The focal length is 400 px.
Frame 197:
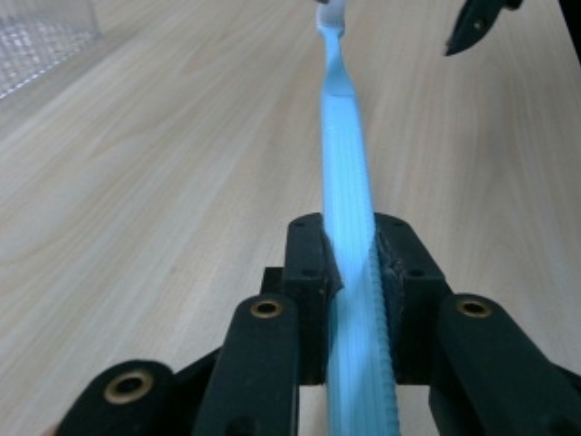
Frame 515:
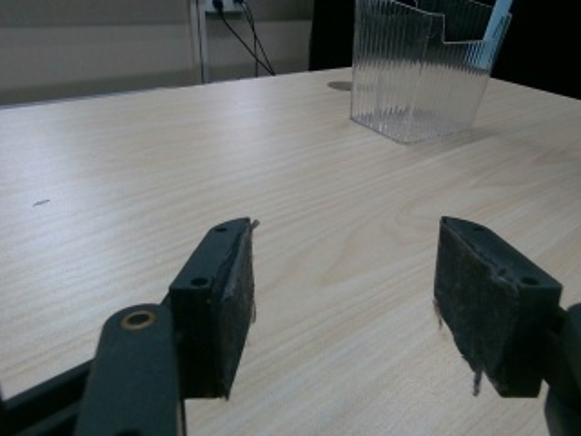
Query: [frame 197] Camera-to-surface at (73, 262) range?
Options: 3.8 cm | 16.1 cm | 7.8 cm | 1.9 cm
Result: 16.1 cm
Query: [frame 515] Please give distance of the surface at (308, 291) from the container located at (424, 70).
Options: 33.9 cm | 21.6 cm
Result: 21.6 cm
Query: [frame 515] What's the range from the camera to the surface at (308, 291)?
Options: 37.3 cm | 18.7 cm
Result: 18.7 cm
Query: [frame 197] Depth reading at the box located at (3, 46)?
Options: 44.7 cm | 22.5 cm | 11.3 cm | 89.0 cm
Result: 22.5 cm
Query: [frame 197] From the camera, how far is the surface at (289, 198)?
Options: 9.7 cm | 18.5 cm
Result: 18.5 cm
